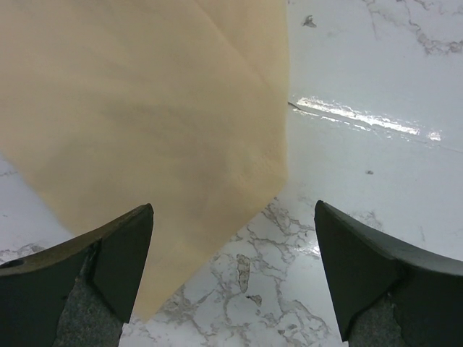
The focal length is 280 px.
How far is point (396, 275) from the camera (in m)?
0.074
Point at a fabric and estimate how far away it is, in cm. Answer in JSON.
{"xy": [137, 103], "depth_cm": 18.3}
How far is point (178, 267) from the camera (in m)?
0.191
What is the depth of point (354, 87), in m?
0.179
